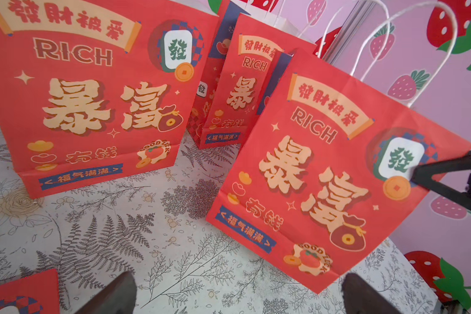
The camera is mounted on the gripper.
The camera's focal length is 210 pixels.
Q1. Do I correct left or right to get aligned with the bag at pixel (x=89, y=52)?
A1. left

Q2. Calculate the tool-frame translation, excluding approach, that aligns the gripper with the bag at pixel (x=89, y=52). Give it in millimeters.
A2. 148 millimeters left, then 85 millimeters up

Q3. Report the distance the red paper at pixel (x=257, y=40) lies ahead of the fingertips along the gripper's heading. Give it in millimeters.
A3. 341 millimeters

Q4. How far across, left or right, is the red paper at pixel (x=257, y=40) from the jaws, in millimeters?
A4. 21 millimeters right

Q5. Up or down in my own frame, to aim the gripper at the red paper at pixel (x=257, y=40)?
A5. up

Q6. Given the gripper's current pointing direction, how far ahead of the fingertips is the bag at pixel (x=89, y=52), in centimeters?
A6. 15.9 centimeters

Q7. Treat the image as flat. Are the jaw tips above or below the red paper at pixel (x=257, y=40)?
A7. below

